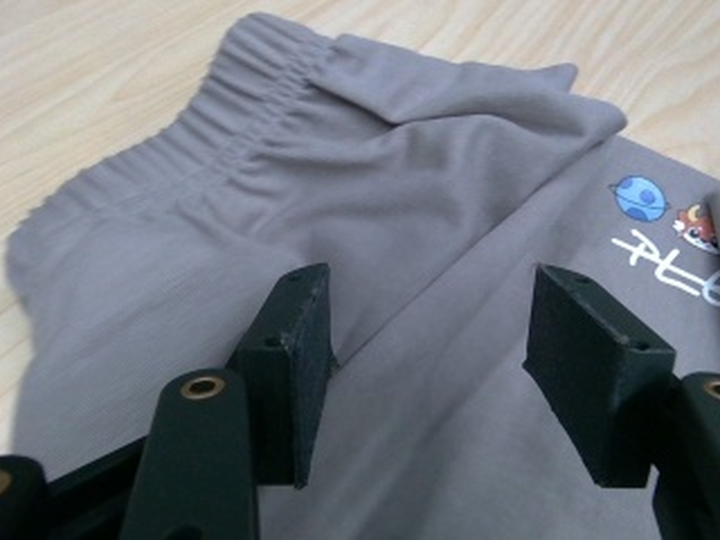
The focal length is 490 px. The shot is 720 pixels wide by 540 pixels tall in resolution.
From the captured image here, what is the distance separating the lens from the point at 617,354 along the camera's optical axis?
69 millimetres

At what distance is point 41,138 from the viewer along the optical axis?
182 millimetres

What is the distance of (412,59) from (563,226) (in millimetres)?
74

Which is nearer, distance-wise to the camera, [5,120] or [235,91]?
[235,91]

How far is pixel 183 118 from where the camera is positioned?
156 millimetres

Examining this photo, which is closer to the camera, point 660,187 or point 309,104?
point 309,104

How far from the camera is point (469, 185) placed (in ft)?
0.457

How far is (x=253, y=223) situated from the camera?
13.5cm

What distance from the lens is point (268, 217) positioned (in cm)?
13.8

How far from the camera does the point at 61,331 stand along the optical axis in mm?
95

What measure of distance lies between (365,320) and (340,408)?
22 mm

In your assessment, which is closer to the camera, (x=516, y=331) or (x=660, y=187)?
(x=516, y=331)

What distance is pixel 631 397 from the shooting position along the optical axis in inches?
2.70

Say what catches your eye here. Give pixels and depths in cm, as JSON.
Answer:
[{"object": "small printed logo", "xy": [642, 199], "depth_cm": 17.2}, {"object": "gathered elastic waistband", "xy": [239, 95], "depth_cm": 15.4}]

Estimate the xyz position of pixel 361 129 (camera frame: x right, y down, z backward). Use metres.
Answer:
(0.001, -0.044, -0.152)

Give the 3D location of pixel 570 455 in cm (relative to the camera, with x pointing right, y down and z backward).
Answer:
(4.9, 4.3, -11.0)

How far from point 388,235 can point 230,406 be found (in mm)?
73

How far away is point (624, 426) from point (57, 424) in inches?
3.69
